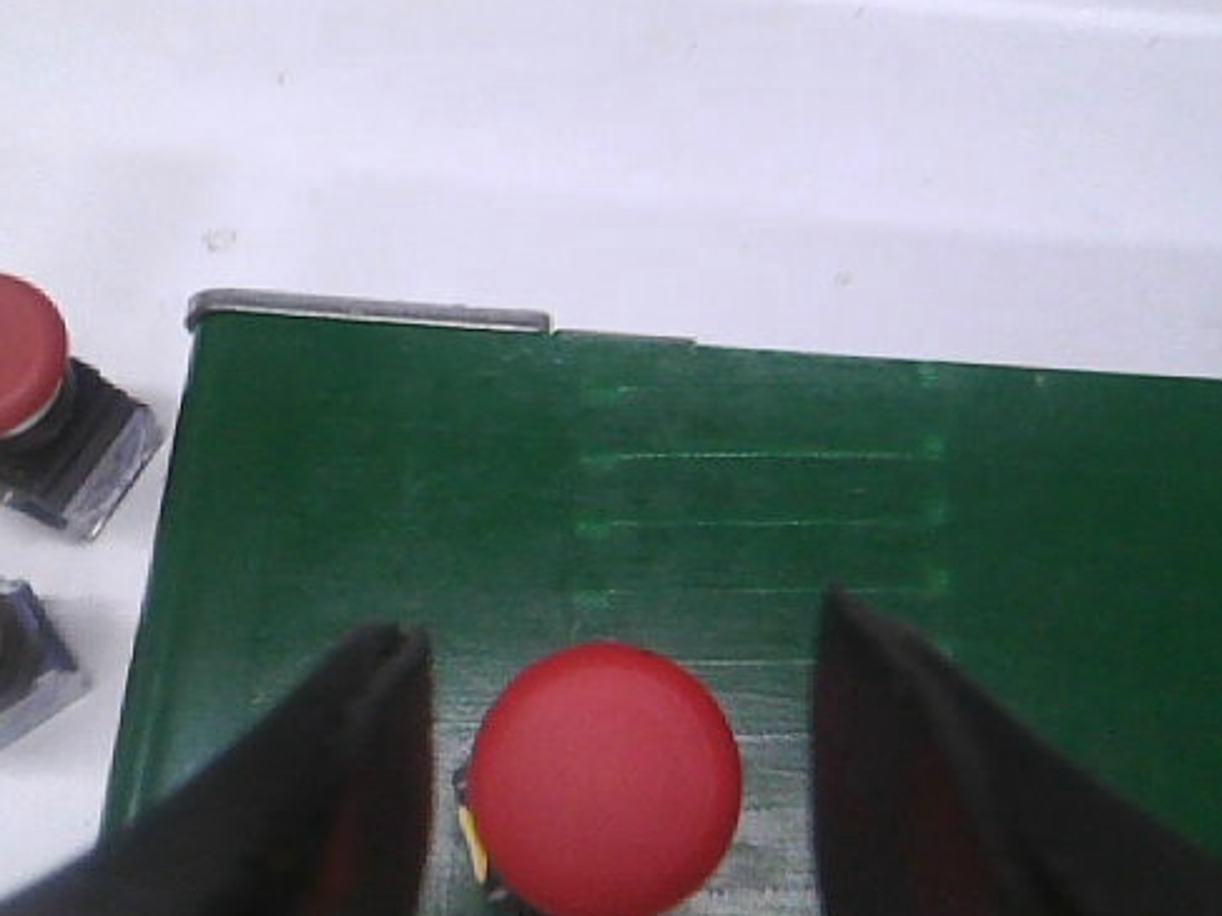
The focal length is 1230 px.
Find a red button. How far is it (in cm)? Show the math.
Pixel: (603, 776)
Edges: (553, 655), (656, 911)
Size in the image = sqrt((656 - 553)**2 + (911 - 655)**2) = 276 px
Real size ~ 3.3 cm
Depth = focal length * real size / size in the image = 1230 * 3.3 / 276 = 14.7 cm
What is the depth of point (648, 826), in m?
0.150
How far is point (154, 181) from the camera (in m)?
0.359
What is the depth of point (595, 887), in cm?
14.8
